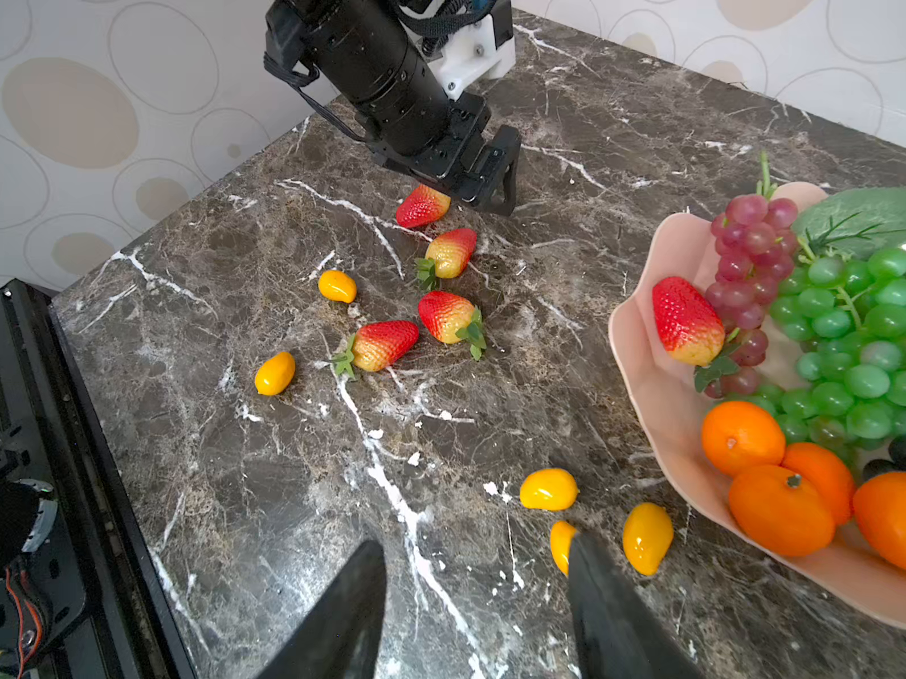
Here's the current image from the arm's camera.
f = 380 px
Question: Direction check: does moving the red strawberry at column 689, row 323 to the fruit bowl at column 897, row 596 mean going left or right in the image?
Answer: right

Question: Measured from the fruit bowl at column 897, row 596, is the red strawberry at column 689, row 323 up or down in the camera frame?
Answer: up

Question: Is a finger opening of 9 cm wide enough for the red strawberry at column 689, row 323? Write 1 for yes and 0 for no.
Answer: 1

